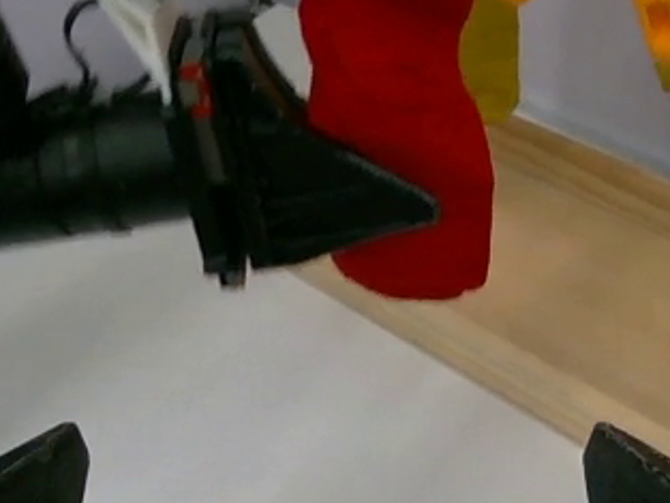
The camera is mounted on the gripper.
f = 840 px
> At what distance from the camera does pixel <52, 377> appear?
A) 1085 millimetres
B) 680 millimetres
B)
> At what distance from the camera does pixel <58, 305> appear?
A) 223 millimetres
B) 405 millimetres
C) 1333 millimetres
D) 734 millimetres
D)
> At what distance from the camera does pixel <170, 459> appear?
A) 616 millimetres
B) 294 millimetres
A)
